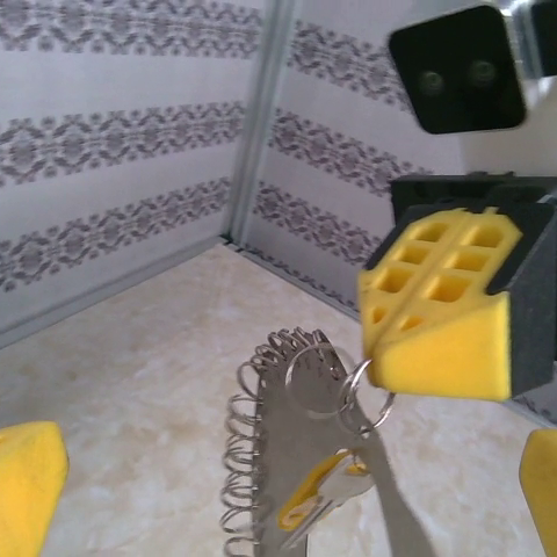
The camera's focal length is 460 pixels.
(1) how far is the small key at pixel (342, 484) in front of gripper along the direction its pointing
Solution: 2.9 centimeters
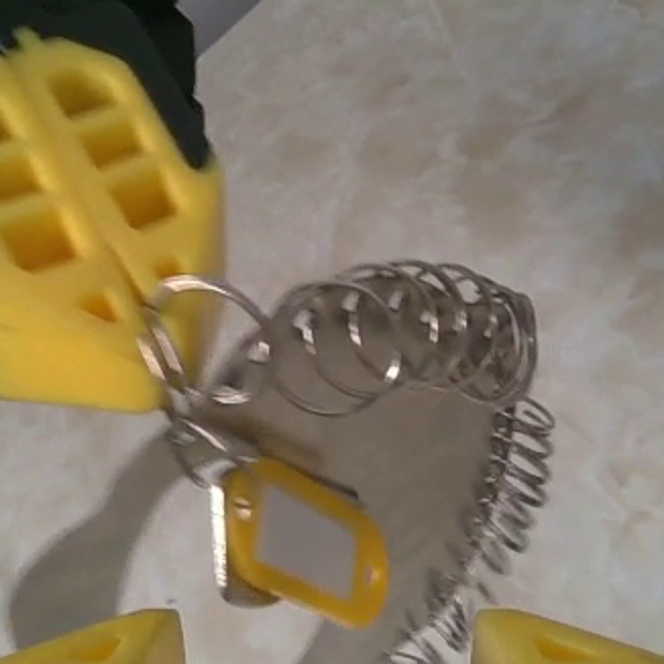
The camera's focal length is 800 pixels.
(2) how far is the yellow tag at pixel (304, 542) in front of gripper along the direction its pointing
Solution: 3.3 centimeters
